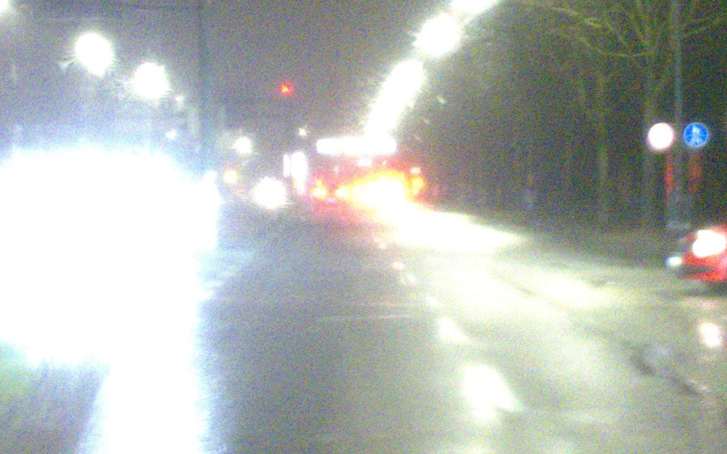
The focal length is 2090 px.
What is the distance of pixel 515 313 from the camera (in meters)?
23.7

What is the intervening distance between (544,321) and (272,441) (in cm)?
1029

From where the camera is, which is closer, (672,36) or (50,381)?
(50,381)

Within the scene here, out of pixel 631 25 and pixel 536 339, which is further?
pixel 631 25

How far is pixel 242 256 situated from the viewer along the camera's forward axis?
139ft

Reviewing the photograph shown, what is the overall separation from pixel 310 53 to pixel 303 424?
29044 mm

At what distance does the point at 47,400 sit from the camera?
46.2ft

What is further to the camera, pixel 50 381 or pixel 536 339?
pixel 536 339

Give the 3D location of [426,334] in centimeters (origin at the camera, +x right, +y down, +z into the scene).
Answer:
(65, 109, 2134)

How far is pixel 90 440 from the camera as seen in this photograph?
12841 millimetres

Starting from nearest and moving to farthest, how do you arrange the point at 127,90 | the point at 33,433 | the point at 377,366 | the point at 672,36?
the point at 33,433, the point at 377,366, the point at 127,90, the point at 672,36

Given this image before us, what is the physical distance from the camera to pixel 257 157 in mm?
42245

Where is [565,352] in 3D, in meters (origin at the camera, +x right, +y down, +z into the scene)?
(1.82, 1.13, 18.86)

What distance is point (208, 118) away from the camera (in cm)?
4538

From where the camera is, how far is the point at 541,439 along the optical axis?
42.2ft

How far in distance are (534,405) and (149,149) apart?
27990mm

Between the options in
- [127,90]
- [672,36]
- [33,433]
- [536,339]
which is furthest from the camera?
[672,36]

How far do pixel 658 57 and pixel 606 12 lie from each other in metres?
4.51

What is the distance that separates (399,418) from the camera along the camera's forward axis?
1407 cm

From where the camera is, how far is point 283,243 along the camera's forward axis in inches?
1666

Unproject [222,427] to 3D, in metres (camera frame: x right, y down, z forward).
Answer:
(-0.91, 1.28, 13.42)

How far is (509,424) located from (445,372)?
12.1ft

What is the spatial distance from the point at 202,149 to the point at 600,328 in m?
21.1
